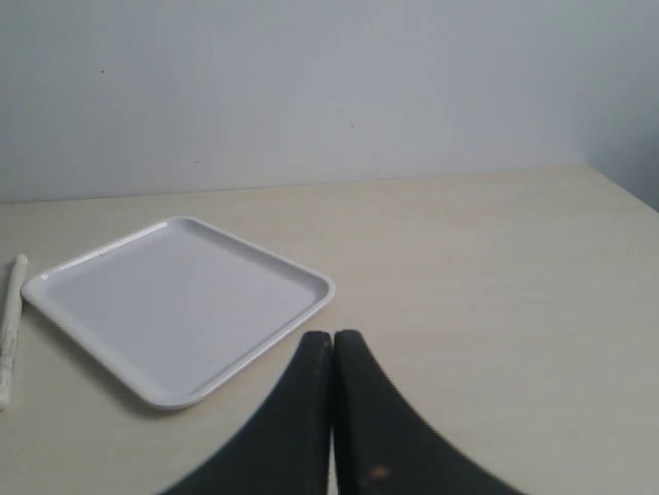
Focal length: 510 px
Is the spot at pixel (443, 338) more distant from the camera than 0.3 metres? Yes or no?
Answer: Yes.
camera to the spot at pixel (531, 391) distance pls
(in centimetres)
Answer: 36.2 centimetres.
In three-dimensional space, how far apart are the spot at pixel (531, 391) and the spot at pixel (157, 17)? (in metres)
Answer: 0.515 metres.
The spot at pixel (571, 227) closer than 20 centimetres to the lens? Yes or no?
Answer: No.
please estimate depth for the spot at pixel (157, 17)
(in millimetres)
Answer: 556 millimetres.
